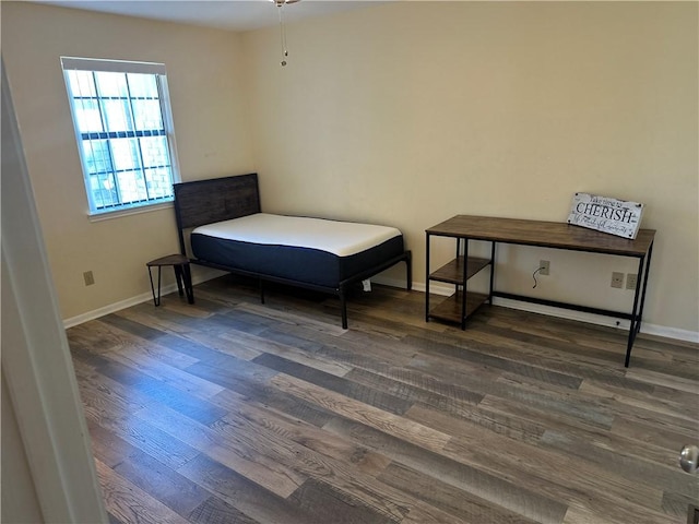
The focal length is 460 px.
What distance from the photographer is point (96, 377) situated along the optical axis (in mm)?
2932

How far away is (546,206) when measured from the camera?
3.35 m

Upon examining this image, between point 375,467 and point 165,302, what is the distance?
278 centimetres

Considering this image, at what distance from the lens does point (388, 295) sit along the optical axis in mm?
4094

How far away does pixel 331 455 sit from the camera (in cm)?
215

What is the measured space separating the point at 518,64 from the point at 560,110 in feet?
1.44

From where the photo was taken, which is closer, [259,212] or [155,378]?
[155,378]

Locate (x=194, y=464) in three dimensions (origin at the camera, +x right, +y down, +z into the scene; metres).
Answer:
(-0.71, 0.93, 2.13)

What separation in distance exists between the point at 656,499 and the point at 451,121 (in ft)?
8.97

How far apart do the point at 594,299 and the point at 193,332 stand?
9.68 ft

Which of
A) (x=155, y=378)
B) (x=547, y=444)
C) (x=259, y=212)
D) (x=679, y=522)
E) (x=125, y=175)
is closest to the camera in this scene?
(x=679, y=522)

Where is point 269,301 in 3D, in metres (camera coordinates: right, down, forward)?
(-0.71, 0.35, 4.08)

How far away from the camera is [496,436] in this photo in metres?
2.23

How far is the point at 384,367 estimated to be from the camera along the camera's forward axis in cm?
289

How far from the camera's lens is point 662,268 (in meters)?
3.03

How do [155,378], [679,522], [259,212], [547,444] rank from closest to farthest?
[679,522]
[547,444]
[155,378]
[259,212]

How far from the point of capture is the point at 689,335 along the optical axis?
3.03 m

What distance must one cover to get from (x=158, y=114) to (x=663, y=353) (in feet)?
14.1

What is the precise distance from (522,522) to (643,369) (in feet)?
4.90

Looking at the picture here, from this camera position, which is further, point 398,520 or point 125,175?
point 125,175

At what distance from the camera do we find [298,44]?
4.24m

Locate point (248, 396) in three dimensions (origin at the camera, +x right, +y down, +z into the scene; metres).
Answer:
(-0.57, 0.77, 2.64)
